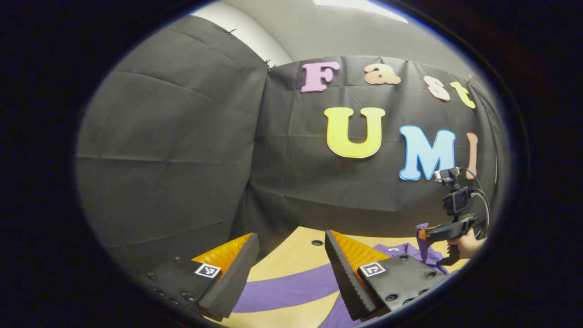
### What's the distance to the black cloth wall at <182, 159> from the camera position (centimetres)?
55.9cm

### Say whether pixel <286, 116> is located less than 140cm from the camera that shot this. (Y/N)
Y

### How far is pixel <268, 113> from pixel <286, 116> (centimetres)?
18.1cm

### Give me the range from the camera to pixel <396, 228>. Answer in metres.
0.596m

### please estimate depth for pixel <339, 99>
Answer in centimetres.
85.2cm

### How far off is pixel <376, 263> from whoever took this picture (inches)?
2.5in

